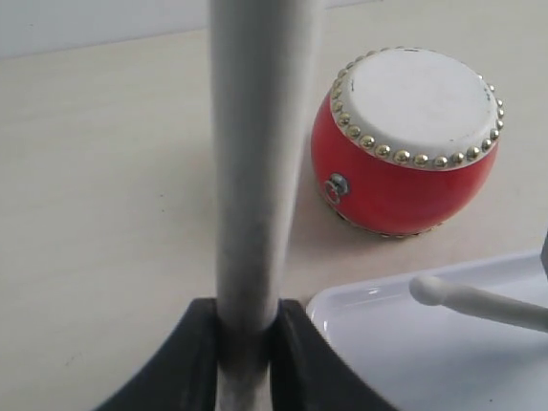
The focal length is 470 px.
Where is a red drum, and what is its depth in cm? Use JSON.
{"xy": [409, 124], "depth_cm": 33.6}
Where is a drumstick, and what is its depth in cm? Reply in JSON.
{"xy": [262, 38], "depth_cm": 5.8}
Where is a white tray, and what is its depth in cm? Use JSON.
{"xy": [471, 378], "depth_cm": 33.6}
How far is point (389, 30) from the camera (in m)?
0.588
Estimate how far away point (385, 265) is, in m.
0.392
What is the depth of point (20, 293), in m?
0.374
